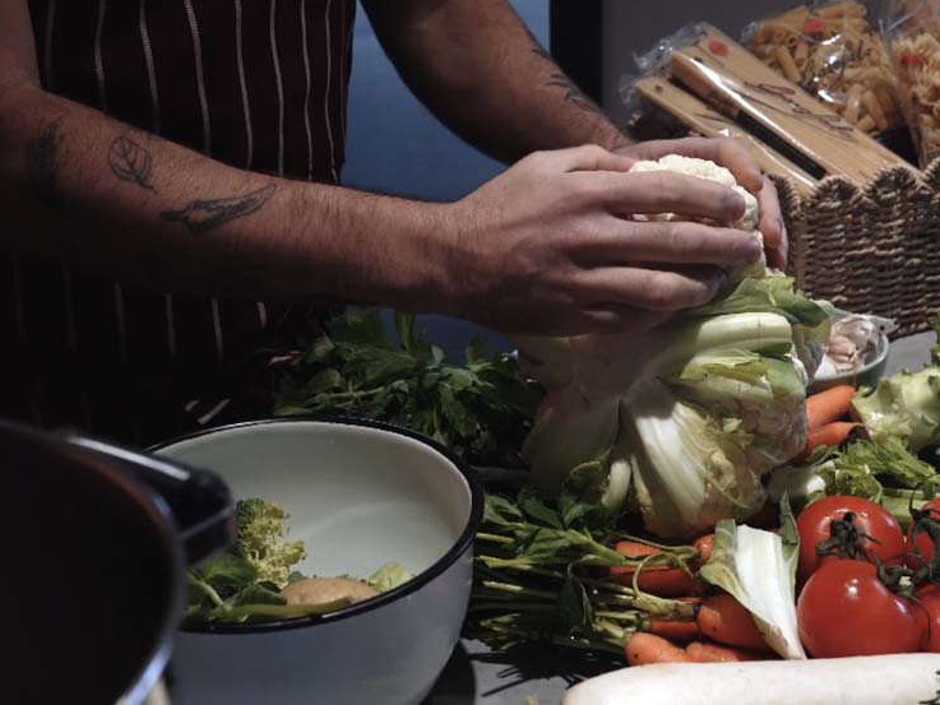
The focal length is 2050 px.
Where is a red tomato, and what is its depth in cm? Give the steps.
Pixel: (855, 613)
Opposite edges: (799, 599), (922, 632)
Size in the image = √((922 - 799)² + (632 - 599)²) = 127 px
Real size ≈ 7.3 cm
Distance = focal length · real size / size in the image = 2050 · 7.3 / 127 = 117.8 cm
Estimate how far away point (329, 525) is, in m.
1.221
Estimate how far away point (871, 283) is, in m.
1.713
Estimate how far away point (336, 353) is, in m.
1.375
